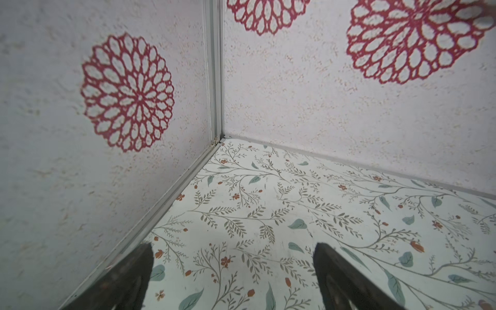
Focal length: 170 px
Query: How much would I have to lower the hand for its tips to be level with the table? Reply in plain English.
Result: The tool tip's height over the table is 15.9 centimetres.
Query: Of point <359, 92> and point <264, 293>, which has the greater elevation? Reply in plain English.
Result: The one that's higher is point <359, 92>.
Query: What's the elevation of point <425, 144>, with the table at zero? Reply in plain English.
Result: Relative to the table, the height of point <425, 144> is 5.8 centimetres.
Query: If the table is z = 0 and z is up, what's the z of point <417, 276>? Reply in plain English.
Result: Measured up from the table, point <417, 276> is at 0.0 centimetres.
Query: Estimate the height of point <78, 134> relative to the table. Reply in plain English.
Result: Measured up from the table, point <78, 134> is at 14.8 centimetres.
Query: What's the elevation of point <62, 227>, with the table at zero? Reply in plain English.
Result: Relative to the table, the height of point <62, 227> is 5.1 centimetres.
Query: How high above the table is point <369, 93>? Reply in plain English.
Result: Point <369, 93> is 14.4 centimetres above the table.
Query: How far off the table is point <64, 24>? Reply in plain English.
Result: Measured up from the table, point <64, 24> is at 25.5 centimetres.
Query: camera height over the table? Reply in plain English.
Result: The lens's height over the table is 25.5 centimetres.
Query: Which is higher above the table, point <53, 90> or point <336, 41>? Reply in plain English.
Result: Of point <53, 90> and point <336, 41>, point <336, 41> is higher.
